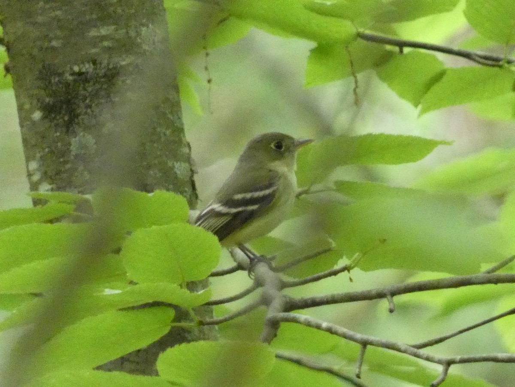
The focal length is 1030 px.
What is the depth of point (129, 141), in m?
0.50
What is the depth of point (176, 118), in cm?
91.9
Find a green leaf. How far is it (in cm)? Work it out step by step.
Location: (412, 233)
Opposite edges: (327, 222), (503, 256)
Span in pixels = √((503 − 327)² + (256 − 222)²) = 179 px
Real span ≈ 12.0 cm
Depth = focal length × real span ÷ span in pixels = 1030 × 12.0 ÷ 179 = 69.1 cm
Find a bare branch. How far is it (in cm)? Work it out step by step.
Location: (231, 314)
Opposite edges: (198, 324), (262, 303)
Span in pixels = √((262 − 198)² + (324 − 303)²) = 67 px
Real span ≈ 4.3 cm
Depth = focal length × real span ÷ span in pixels = 1030 × 4.3 ÷ 67 = 66.1 cm
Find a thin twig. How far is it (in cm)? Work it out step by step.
Location: (316, 277)
Opposite edges: (283, 286), (350, 267)
Span in pixels = √((350 − 283)² + (286 − 267)²) = 70 px
Real span ≈ 4.7 cm
Depth = focal length × real span ÷ span in pixels = 1030 × 4.7 ÷ 70 = 69.2 cm
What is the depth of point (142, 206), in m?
0.69
